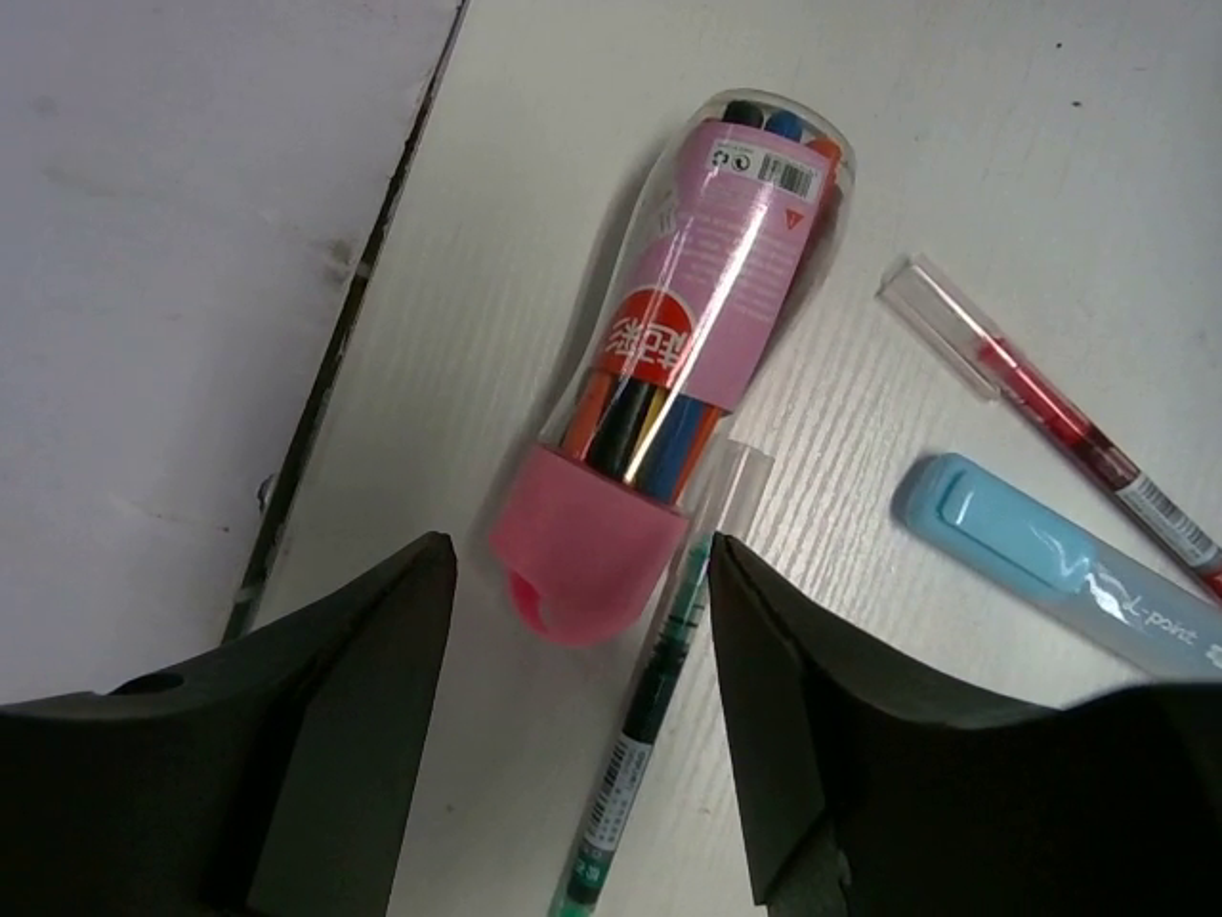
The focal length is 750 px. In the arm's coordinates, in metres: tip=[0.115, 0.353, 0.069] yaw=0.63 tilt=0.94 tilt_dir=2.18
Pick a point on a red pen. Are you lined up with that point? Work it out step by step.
Red pen: at (919, 291)
Spot straight below the gripper: (580, 549)
Offset right in the image: about 0.092 m
Offset up in the image: about 0.070 m
Image right, in the arm's axes = (cos(yaw), sin(yaw)) = (cos(0.63), sin(0.63)) = (0.808, 0.589)
Image up, in the arm's axes = (-sin(yaw), cos(yaw)) = (-0.589, 0.808)
Move = offset right * image right + offset up * image up = 0.092 * (0.808, 0.589) + 0.070 * (-0.589, 0.808) = (0.033, 0.111) m
New position = tip + move = (0.115, 0.353) + (0.033, 0.111) = (0.148, 0.464) m
Distance to move = sqrt(0.033^2 + 0.111^2) = 0.116 m
Lined up (within 0.02 m)? 0.116 >= 0.02, so no
